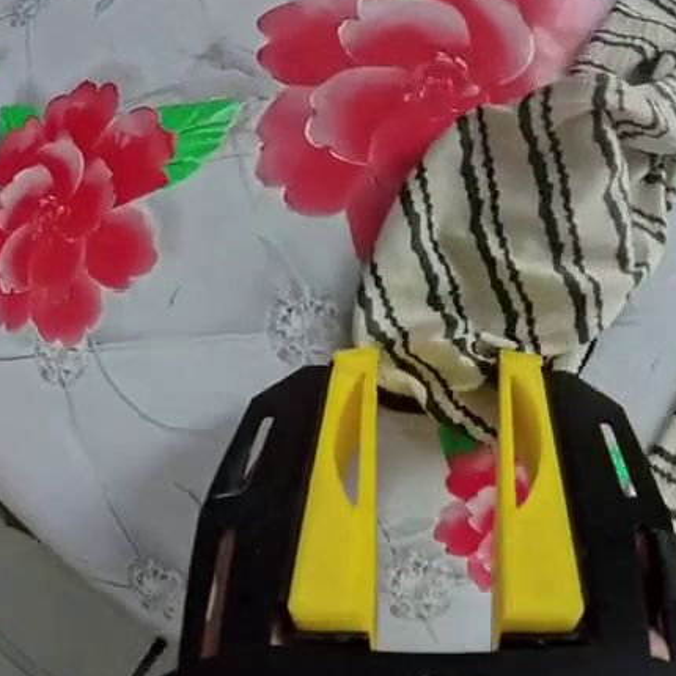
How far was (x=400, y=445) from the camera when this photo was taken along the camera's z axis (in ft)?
0.434

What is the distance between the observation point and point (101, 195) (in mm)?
155

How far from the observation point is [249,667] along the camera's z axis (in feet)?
0.165

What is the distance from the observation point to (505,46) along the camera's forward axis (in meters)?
0.139

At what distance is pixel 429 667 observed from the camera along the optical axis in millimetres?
46

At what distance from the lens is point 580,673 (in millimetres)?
40

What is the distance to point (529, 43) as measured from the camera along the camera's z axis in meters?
0.139

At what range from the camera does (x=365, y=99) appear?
0.143 meters
